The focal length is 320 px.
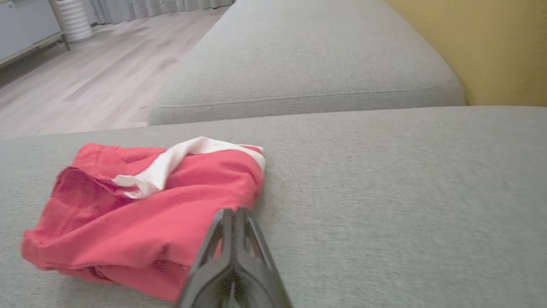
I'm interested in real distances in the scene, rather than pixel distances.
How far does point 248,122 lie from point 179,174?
6.94 inches

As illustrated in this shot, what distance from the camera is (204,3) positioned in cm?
353.2

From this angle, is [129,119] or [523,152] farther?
[129,119]

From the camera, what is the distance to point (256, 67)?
1.999ft

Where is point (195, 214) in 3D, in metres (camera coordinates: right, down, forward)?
(-0.047, 0.036, 0.183)

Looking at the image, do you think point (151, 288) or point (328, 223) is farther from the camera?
point (328, 223)

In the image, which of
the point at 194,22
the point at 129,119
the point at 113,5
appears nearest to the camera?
the point at 129,119

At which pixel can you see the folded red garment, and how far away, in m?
(140, 219), 0.184 m

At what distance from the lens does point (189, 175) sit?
22.6 centimetres

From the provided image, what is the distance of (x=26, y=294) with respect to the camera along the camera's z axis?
18.7 centimetres

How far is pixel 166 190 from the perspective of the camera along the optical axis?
202mm

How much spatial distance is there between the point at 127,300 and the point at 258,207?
11.5 centimetres

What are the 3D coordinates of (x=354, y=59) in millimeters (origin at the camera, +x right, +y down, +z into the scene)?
(138, -160, 588)

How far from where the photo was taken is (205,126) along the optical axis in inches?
15.46

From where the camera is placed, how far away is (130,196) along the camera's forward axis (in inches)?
7.77

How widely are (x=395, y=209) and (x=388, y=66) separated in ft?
1.267

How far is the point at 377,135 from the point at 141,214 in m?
0.245

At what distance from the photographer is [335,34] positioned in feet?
2.300
